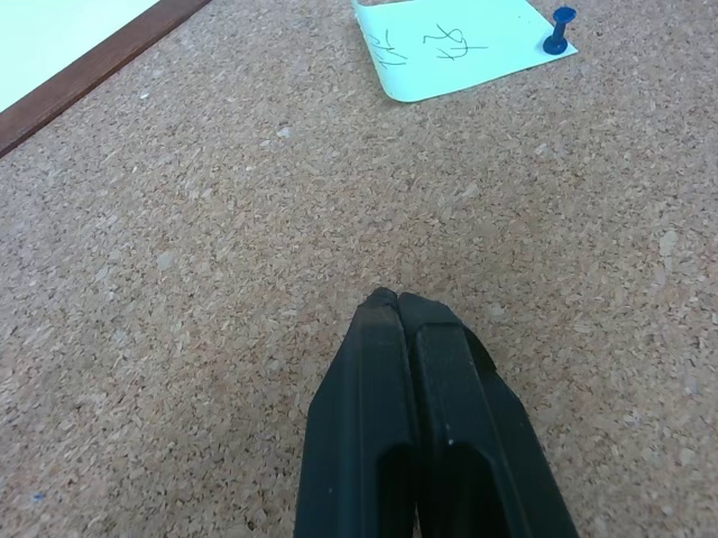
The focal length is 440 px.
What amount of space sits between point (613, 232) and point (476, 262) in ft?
0.117

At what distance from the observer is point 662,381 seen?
92 mm

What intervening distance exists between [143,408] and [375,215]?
2.92 inches

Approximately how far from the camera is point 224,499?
0.294ft

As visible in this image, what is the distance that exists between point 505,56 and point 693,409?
0.388 feet

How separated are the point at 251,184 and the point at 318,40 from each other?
0.229 feet

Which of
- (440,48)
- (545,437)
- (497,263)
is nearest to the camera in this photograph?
(545,437)

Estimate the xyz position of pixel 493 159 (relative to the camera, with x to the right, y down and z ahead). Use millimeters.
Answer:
(39, -32, 126)

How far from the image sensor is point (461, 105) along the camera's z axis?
0.138 metres

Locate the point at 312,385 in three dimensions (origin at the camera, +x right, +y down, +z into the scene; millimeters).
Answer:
(-10, 26, 99)

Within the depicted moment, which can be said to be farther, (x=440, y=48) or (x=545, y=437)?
(x=440, y=48)

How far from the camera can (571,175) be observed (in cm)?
12.1

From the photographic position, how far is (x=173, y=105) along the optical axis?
0.499ft

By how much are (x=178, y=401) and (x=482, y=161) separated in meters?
0.101

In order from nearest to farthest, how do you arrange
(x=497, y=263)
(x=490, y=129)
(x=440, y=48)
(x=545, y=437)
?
(x=545, y=437) < (x=497, y=263) < (x=490, y=129) < (x=440, y=48)

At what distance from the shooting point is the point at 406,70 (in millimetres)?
148

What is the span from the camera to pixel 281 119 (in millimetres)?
143

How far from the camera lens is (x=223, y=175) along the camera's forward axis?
0.438 ft

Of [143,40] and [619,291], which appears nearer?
[619,291]

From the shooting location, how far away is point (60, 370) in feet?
0.352

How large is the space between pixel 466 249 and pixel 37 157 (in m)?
0.143

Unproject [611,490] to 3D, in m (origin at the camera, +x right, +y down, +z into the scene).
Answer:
(0.049, 0.042, 0.084)

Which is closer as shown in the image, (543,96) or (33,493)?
(33,493)
